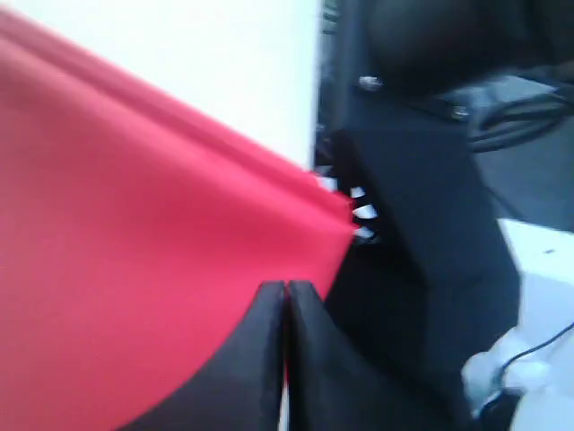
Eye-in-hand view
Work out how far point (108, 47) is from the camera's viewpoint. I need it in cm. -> Approximately 23.1 centimeters
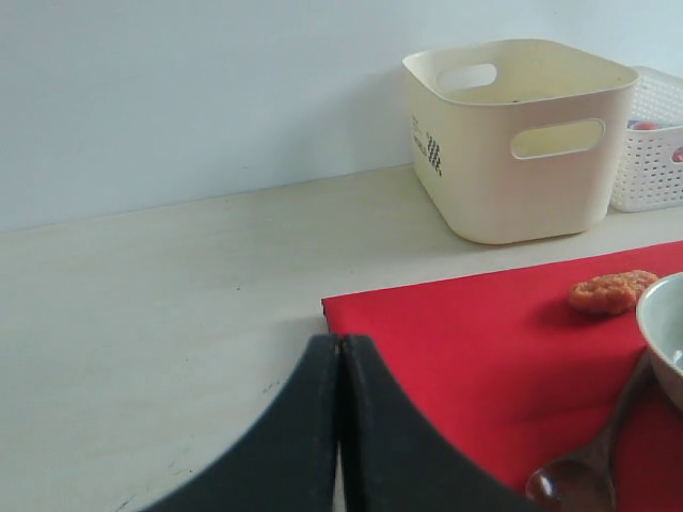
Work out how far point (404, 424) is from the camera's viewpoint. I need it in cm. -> Approximately 8.0 centimeters
